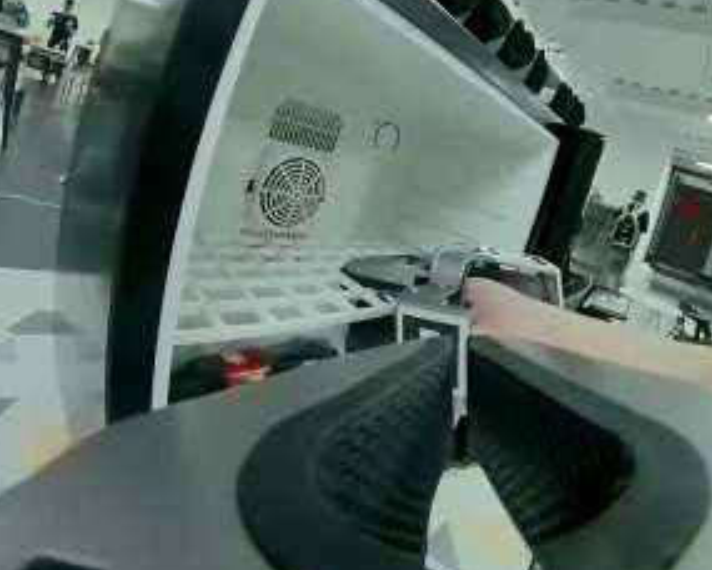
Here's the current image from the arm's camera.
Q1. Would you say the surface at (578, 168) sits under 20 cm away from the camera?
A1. No

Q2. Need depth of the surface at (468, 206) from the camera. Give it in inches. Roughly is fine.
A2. Approx. 17 in

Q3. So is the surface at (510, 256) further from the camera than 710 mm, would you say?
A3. No

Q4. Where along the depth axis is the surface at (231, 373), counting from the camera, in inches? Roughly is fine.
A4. Approx. 17 in

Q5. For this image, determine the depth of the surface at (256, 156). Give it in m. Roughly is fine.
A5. Approx. 0.37 m

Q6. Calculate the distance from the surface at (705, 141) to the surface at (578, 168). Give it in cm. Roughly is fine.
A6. Approx. 441 cm

